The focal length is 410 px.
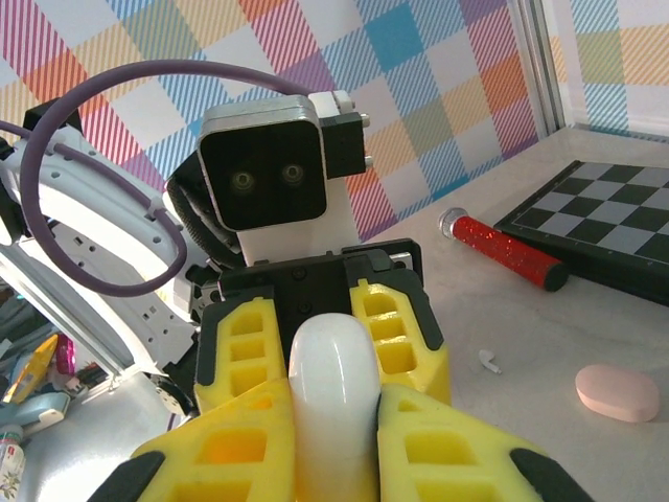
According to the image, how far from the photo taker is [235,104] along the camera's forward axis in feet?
0.473

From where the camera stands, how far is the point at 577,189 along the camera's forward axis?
558 mm

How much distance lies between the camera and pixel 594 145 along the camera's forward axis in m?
0.704

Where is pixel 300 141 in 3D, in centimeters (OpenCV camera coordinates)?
(-1.0, -3.7, 13.8)

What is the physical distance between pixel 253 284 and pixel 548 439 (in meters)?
0.336

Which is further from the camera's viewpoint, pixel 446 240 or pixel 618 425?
pixel 446 240

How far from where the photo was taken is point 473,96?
0.803 meters

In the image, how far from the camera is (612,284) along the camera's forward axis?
17.87 inches

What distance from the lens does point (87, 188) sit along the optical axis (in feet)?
1.000

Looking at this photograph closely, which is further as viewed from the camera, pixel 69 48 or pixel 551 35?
pixel 551 35

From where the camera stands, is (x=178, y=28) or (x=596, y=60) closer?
(x=178, y=28)

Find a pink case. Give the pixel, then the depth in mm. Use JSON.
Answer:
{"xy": [618, 392], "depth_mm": 343}

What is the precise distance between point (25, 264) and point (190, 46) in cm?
44.7

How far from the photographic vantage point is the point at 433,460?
71mm

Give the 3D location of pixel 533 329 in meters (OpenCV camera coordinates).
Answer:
(0.231, 0.088, 0.462)

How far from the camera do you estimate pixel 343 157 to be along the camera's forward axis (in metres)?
0.156

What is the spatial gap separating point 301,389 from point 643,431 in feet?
1.258

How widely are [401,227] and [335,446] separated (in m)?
0.720
